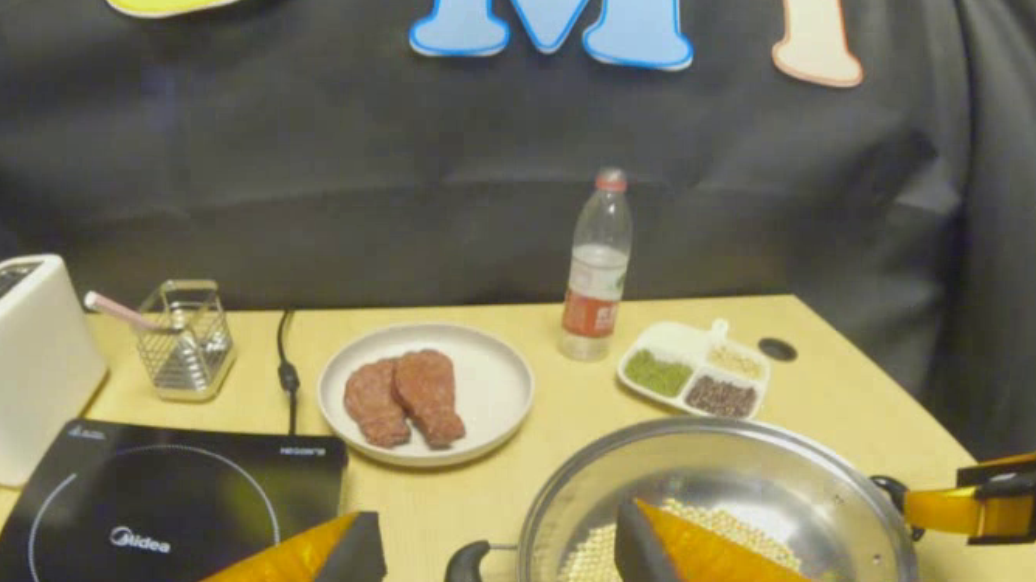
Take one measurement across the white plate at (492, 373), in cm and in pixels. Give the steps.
Real span ≈ 20.8 cm
Edge pixels: (317, 394), (532, 394)
Apparent span = 532 - 317 = 215 px
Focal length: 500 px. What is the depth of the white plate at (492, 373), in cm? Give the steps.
Distance from the camera = focal length * real span / apparent span = 500 * 20.8 / 215 = 48.4 cm
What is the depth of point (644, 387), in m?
0.483
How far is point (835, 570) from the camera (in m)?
0.240
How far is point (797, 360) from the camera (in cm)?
52.9
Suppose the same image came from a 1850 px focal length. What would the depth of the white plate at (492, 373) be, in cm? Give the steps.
Distance from the camera = focal length * real span / apparent span = 1850 * 20.8 / 215 = 179.0 cm
